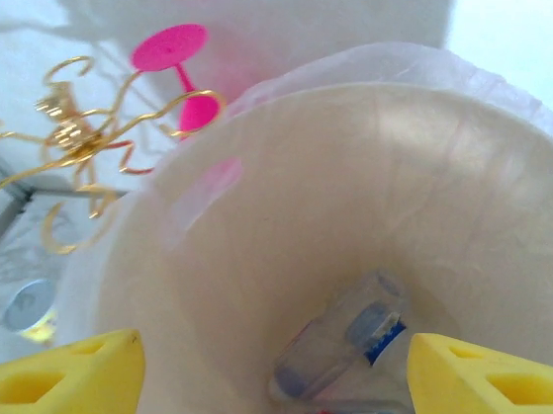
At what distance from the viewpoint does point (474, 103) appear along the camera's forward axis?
232 millimetres

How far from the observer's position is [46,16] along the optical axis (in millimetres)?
428

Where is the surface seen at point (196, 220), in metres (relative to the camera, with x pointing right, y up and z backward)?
(-0.058, -0.010, -0.280)

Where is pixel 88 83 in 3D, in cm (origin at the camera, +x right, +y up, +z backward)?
(-24.6, 16.2, -50.2)

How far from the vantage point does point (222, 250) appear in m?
0.316

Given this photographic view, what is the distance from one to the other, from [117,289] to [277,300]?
22.3cm

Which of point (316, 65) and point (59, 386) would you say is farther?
point (316, 65)

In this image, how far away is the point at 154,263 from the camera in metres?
0.253

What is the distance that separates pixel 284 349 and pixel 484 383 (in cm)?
38.3

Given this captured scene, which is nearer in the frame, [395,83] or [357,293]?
[395,83]

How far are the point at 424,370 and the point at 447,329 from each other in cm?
35.6

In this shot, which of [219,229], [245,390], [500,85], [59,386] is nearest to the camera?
[59,386]

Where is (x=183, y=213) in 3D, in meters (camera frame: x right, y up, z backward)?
(-0.064, -0.005, -0.268)

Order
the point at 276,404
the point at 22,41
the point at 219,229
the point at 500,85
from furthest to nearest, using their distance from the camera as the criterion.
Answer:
the point at 22,41, the point at 276,404, the point at 219,229, the point at 500,85

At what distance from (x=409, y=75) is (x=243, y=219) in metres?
0.161

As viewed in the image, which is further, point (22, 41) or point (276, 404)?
point (22, 41)

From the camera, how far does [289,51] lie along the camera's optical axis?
1.296 ft

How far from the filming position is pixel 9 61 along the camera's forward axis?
50.4 cm

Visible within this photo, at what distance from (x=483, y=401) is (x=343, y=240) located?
0.330 metres

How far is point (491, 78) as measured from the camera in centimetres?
22.6

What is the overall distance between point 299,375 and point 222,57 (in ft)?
1.131

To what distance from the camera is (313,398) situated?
1.295ft

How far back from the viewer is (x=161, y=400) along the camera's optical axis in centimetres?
23.1
